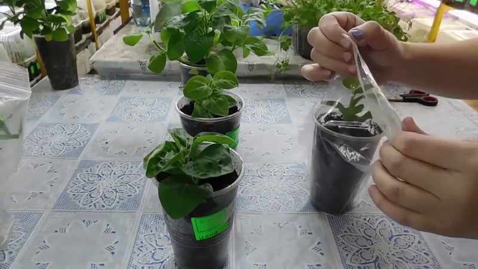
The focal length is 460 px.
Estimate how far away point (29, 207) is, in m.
0.622
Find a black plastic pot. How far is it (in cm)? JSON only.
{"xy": [338, 167], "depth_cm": 58.7}
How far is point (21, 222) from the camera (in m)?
0.599
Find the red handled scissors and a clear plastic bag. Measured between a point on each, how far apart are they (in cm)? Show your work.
Red handled scissors: pixel (416, 98), depth ~ 89.7 cm
Clear plastic bag: pixel (346, 137), depth ~ 56.1 cm
Offset in the image plane ~ 23.0 cm
Depth offset = 89.7 - 56.1 = 33.6 cm
Total distance = sqrt(offset in the image plane**2 + depth offset**2) = sqrt(23.0**2 + 33.6**2) = 40.7 cm
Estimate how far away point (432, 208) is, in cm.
38.9
